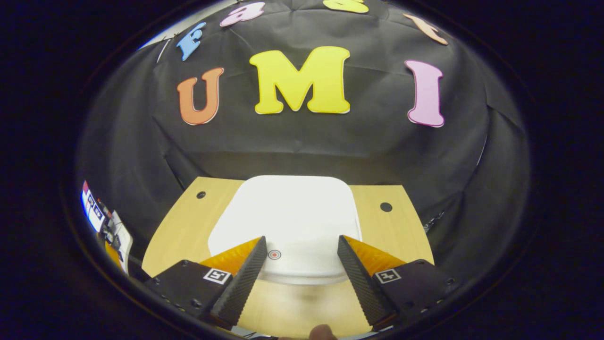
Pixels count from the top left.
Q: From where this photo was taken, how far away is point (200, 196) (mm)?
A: 602 mm
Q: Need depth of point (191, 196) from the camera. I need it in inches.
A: 23.6 in
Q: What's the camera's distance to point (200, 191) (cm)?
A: 62.8 cm
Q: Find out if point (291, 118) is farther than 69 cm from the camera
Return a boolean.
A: false
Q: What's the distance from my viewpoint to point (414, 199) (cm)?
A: 62.2 cm
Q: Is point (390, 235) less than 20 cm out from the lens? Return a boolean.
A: false
